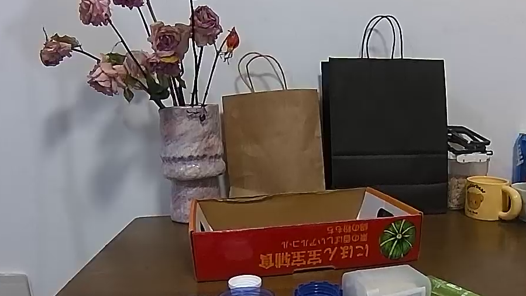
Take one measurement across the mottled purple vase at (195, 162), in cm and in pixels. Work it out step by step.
Physical span ≈ 12.6 cm
Endpoints: (162, 166), (223, 159)
Apparent span = sqrt((223 - 162)^2 + (166 - 159)^2) = 61 px
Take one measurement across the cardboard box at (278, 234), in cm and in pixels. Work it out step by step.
Physical span ≈ 32.5 cm
Endpoints: (190, 241), (420, 224)
Apparent span = sqrt((420 - 190)^2 + (241 - 224)^2) = 231 px
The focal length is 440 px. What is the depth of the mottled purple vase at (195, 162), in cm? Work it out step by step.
Distance = focal length * physical span / apparent span = 440 * 12.6 / 61 = 90.9 cm
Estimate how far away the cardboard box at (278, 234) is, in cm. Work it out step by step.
Distance = focal length * physical span / apparent span = 440 * 32.5 / 231 = 61.9 cm
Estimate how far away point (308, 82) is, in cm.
94.6
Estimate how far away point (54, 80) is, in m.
0.95
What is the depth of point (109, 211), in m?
1.02
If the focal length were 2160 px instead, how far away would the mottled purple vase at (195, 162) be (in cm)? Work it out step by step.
Distance = focal length * physical span / apparent span = 2160 * 12.6 / 61 = 446.2 cm
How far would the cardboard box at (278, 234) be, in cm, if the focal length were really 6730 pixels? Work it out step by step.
Distance = focal length * physical span / apparent span = 6730 * 32.5 / 231 = 946.9 cm
